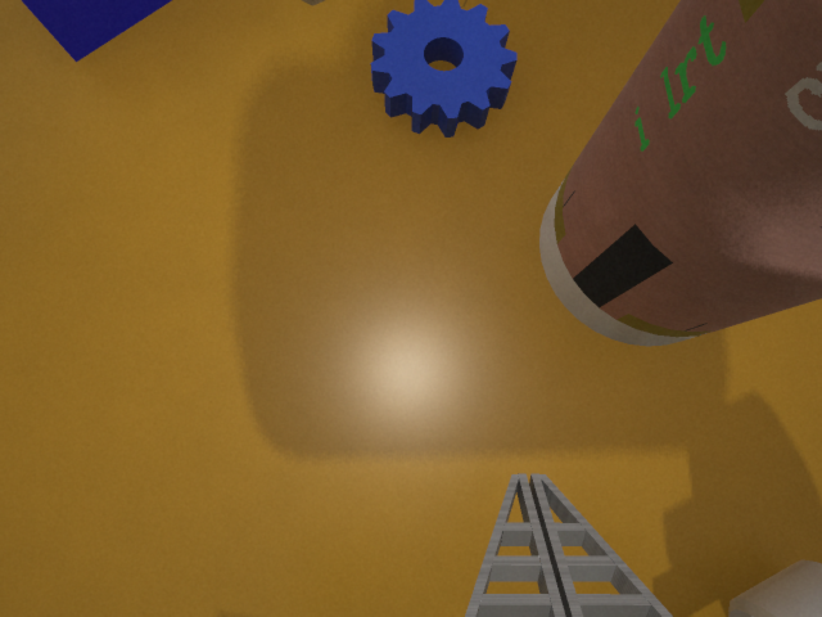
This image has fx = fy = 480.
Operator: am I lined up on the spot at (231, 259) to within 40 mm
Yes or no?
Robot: No.
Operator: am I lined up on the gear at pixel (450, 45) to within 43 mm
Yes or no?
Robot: No.
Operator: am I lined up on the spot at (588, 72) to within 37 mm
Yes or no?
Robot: No.
